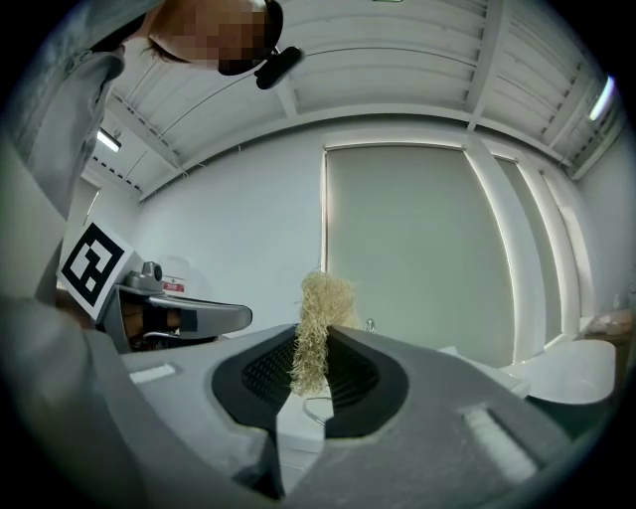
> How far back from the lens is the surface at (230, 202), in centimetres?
About 128.4 cm
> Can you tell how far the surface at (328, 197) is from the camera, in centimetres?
About 119.4 cm
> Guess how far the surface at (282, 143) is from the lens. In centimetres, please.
About 138.4 cm
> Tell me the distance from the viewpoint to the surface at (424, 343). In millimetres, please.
About 709 mm
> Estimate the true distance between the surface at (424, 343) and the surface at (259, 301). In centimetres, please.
About 106.3 cm
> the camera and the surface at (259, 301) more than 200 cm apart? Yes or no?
No
